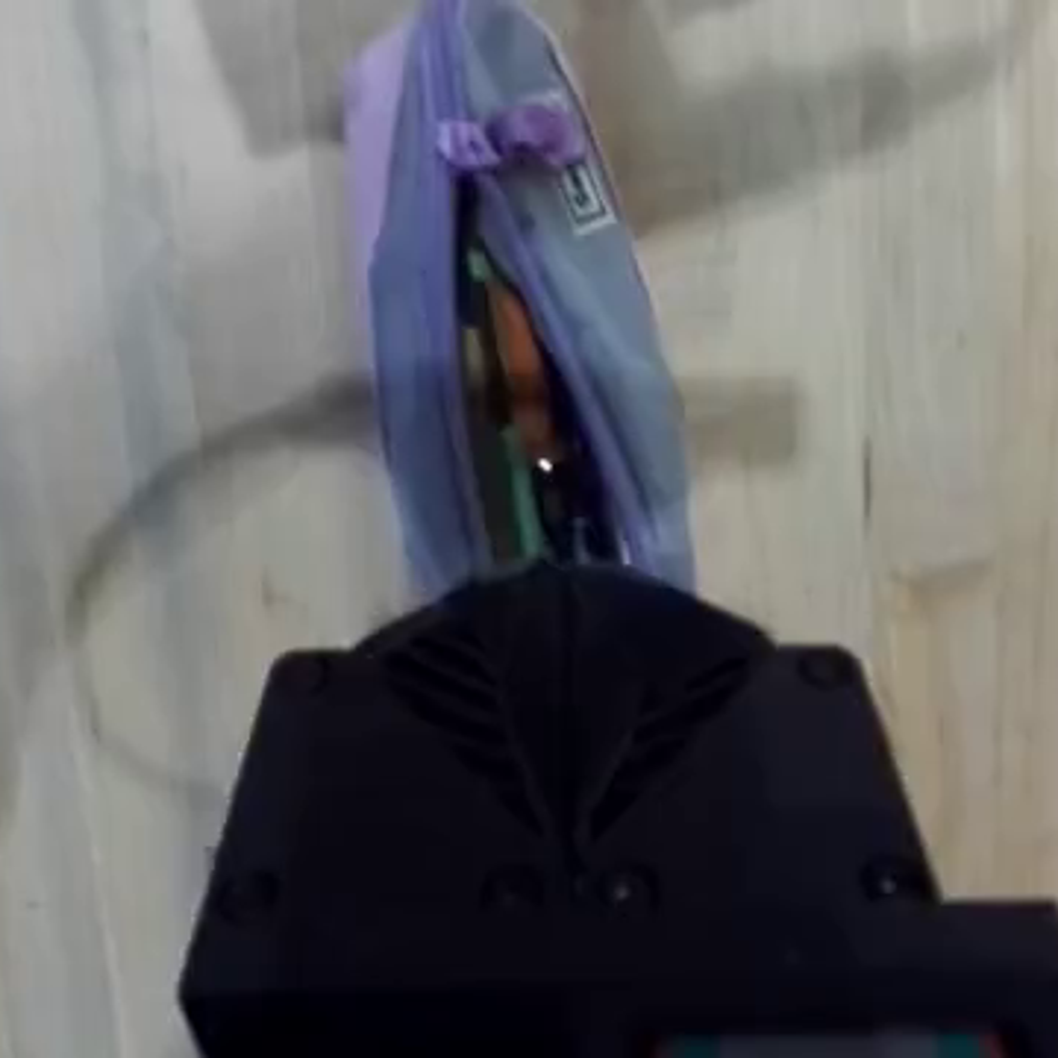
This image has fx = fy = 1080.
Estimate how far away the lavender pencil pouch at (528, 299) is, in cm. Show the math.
True size ≈ 8.0 cm
Edge pixels: (365, 331), (639, 278)
Size in pixels = √((639 − 365)² + (331 − 278)²) = 279 px
Depth = focal length × true size ÷ size in pixels = 1080 × 8.0 ÷ 279 = 31.0 cm
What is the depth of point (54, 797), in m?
0.369
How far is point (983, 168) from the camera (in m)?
0.365
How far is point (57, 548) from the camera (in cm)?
35.6
